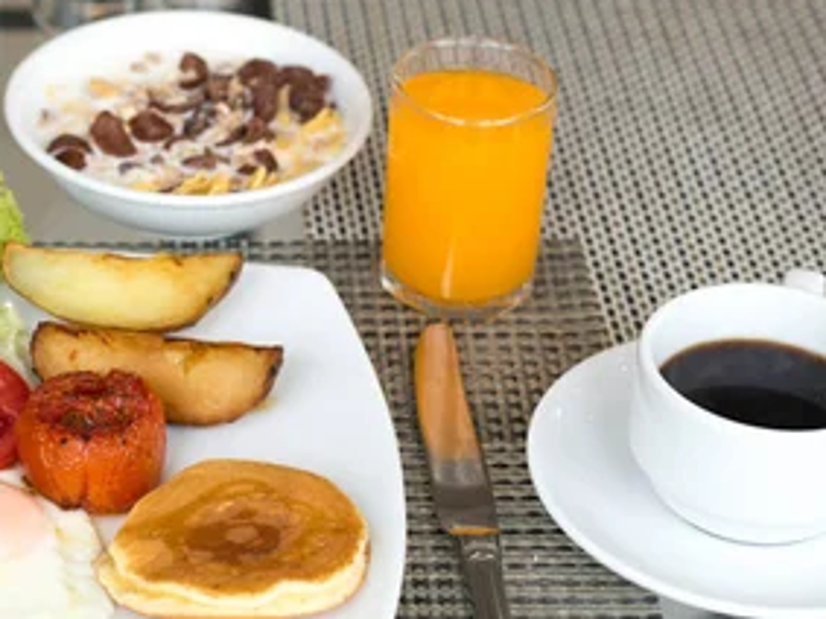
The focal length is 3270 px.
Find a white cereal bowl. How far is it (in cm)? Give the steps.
Position in the image: (173, 42)
Edges: (4, 100), (369, 127)
Size in pixels = √((369 - 4)² + (127 - 100)²) = 366 px
Real size ≈ 13.9 cm
Depth = focal length · real size / size in pixels = 3270 · 13.9 / 366 = 124.2 cm
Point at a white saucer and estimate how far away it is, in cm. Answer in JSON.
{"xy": [722, 567], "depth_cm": 103.5}
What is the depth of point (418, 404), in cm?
110.9
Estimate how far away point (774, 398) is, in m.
1.043
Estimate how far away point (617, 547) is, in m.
1.040
